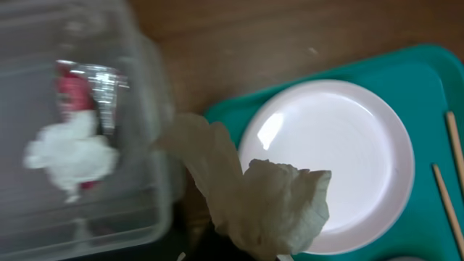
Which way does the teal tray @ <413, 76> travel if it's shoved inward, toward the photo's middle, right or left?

Left

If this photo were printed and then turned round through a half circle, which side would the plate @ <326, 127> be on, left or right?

Left

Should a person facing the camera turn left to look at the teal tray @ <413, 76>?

Yes

